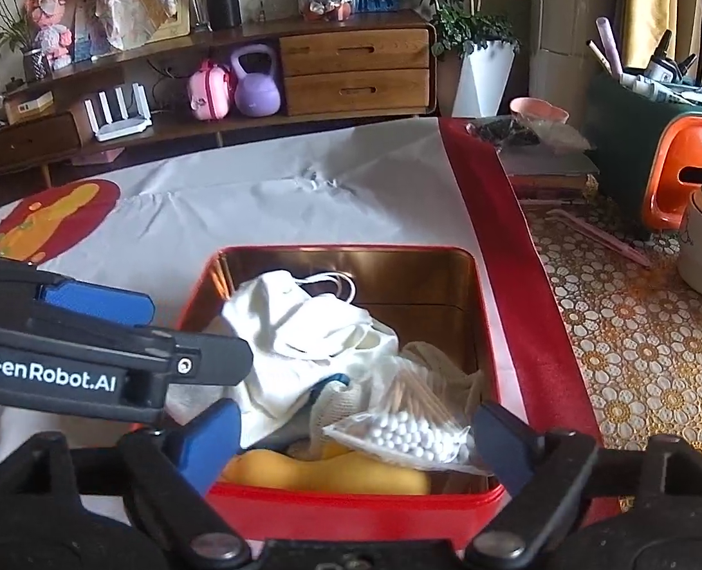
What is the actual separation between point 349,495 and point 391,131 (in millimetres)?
441

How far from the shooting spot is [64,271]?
43.4 cm

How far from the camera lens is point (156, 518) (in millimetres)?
61

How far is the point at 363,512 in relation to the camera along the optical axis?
0.608 ft

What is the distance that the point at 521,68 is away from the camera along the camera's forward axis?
1.63m

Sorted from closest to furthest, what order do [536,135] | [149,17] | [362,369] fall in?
[362,369]
[536,135]
[149,17]

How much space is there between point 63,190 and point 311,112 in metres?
1.13

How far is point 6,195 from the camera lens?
1730mm

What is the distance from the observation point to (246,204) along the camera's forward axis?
49.4cm

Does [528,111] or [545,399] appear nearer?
[545,399]

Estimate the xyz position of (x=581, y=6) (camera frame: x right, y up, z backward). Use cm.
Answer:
(75.1, 92.4, -125.3)

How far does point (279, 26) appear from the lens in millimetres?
1526

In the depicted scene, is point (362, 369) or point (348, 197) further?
point (348, 197)

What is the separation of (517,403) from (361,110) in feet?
4.85

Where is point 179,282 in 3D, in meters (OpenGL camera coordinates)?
(-0.151, 0.002, -0.405)

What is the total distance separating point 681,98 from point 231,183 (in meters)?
0.48

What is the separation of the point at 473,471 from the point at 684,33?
5.220 feet

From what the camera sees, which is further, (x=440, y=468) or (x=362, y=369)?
(x=362, y=369)

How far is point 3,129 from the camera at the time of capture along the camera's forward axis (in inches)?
59.95

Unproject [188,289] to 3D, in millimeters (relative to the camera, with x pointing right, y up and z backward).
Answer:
(-140, -3, -398)

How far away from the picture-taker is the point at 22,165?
164.3cm

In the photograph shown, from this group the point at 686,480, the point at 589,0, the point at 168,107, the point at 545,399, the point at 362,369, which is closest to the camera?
the point at 686,480

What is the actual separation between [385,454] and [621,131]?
14.62 inches
